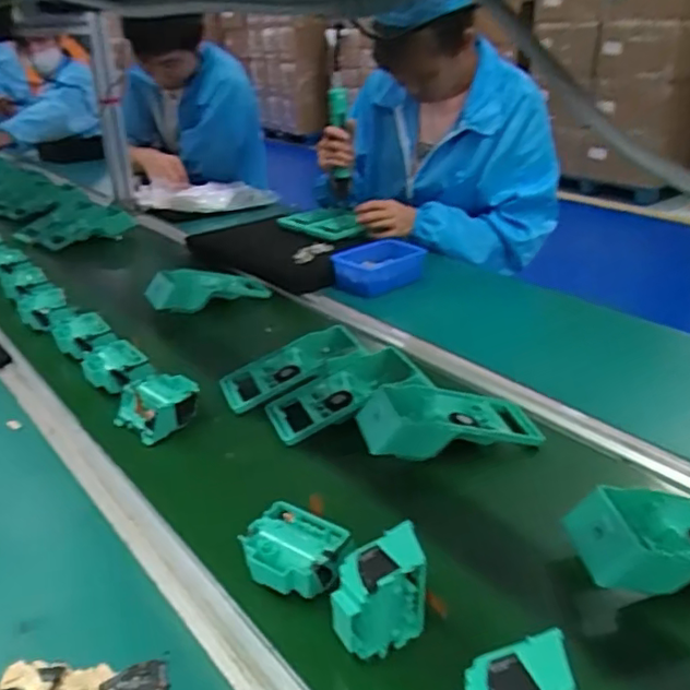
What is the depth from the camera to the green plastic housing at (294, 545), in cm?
53.6
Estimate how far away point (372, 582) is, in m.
0.459
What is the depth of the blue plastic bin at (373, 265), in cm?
116.4
